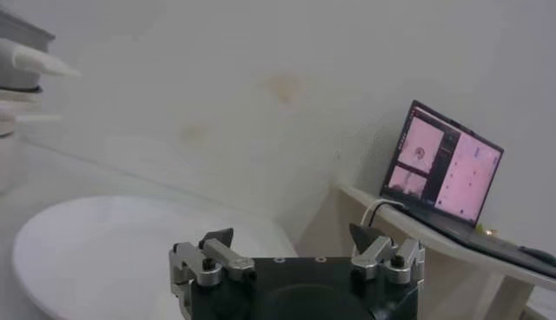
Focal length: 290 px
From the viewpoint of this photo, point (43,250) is 28.8 cm away.
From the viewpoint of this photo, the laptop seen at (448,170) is 79.0 cm away.
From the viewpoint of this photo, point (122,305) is 27.0 cm away.
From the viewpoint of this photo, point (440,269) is 82.9 cm away.
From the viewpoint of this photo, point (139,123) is 64.5 cm away.
